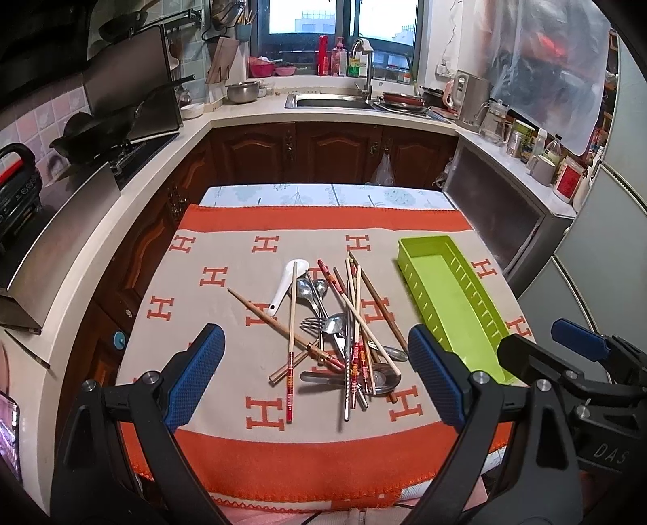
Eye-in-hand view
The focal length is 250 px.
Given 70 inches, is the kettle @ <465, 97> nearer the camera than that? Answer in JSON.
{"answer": true}

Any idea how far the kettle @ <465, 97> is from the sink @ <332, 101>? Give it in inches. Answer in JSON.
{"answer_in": 26.9}

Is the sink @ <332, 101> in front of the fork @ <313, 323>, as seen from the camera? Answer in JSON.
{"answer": false}

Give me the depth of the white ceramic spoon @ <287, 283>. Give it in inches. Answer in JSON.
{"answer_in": 15.1}

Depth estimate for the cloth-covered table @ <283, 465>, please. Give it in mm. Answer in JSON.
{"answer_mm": 205}

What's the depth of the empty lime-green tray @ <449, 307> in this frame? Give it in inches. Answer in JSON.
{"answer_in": 14.6}

